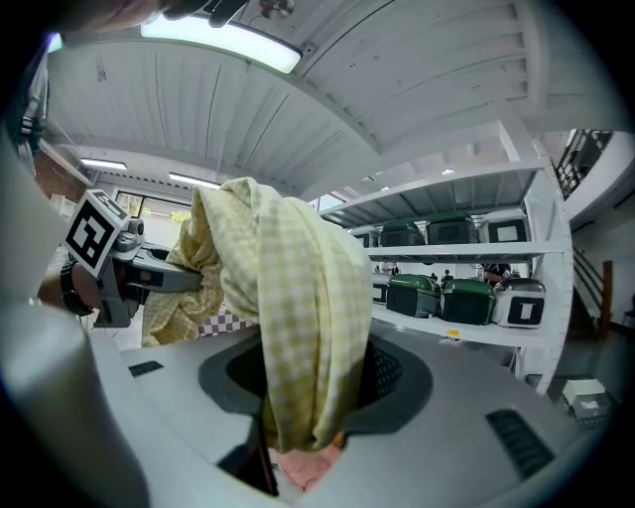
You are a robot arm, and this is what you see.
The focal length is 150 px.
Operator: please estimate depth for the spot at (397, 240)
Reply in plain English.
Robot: The range from the camera to the spot at (397, 240) is 3.3 ft.
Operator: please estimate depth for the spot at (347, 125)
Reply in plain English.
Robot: The range from the camera to the spot at (347, 125) is 4.0 ft.
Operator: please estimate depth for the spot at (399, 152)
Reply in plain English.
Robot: The range from the camera to the spot at (399, 152) is 4.6 ft.
